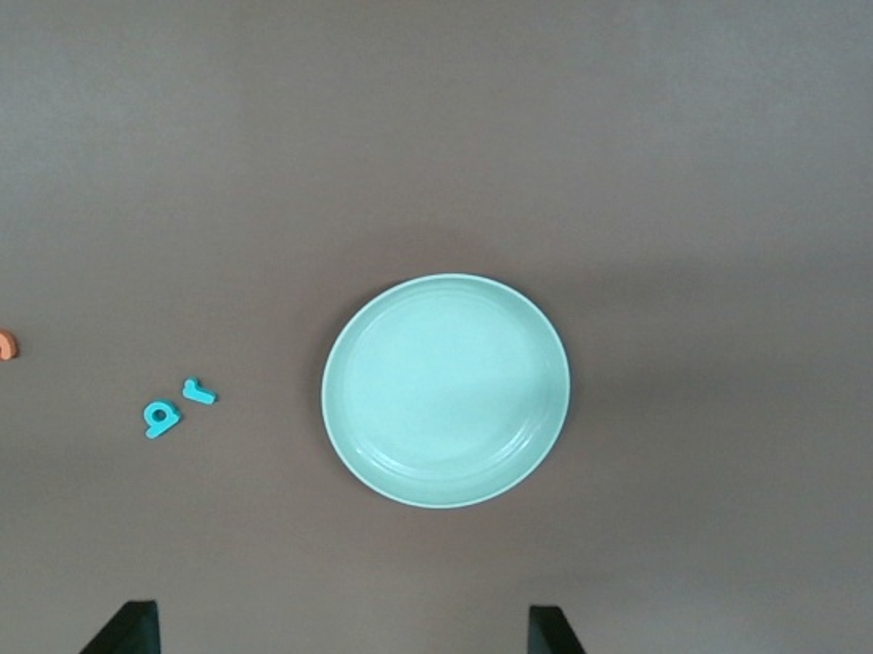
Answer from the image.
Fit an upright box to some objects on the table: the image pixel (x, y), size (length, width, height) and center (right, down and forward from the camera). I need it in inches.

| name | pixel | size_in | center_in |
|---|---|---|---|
| turquoise plate | [447, 390] | [7.7, 7.5, 0.7] | [0.3, 2.2, 20.2] |

